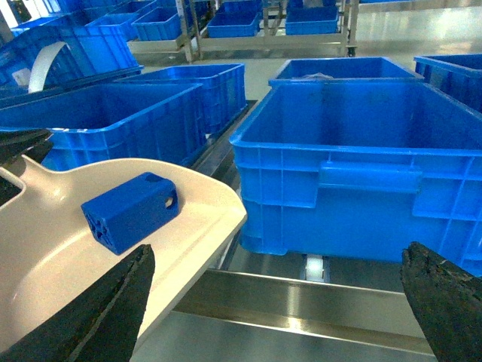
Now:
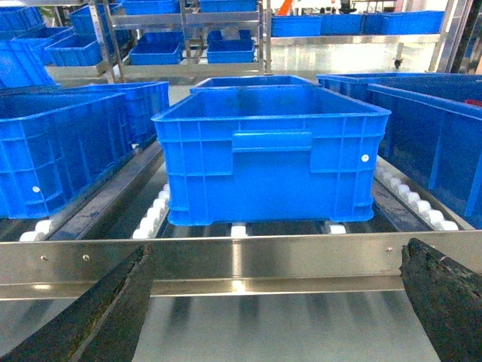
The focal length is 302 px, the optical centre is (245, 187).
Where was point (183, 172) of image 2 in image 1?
[260, 200]
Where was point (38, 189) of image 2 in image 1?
hidden
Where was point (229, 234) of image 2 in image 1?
[303, 267]
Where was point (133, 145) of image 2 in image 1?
[207, 136]
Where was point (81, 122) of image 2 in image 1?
[159, 122]
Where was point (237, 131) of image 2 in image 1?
[326, 163]
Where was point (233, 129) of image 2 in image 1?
[322, 159]
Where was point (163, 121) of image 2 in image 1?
[242, 146]
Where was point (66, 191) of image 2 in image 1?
hidden
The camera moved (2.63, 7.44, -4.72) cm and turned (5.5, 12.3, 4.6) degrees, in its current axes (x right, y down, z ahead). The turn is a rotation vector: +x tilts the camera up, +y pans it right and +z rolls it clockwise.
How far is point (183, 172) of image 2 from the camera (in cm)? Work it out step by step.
Same point in image 1: (260, 200)
Lens distortion: small
Without the rotation = (260, 200) rotated by (-5.5, -12.3, -4.6) degrees = (197, 231)
Shift in y = 231 - 172 = 59 px
Pixels from centre = 231 - 187 = 44 px
Depth = (focal length * move down - pixels from centre * move ahead) / shift = (302 * 7.44 - 44 * (-4.72)) / 59 = (2246.88 - (-207.68)) / 59 = 2454.56 / 59 = 41.6 cm
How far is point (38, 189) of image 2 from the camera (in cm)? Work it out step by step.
Same point in image 1: hidden, so can't triangulate
Depth ≈ 47.4 cm
